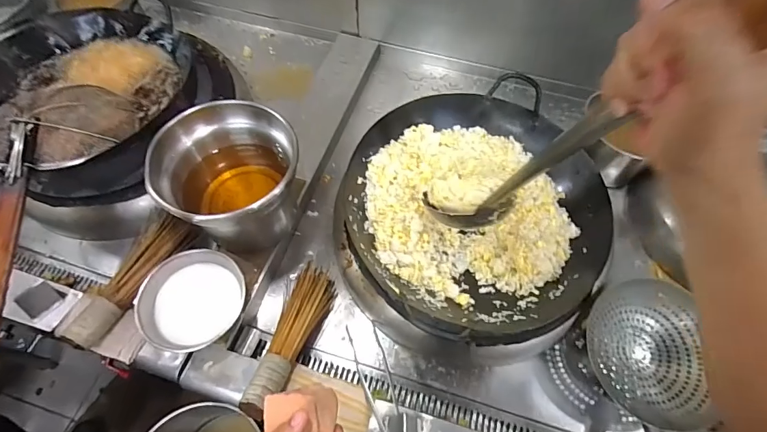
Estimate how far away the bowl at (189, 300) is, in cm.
67.5
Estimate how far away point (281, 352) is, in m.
0.662
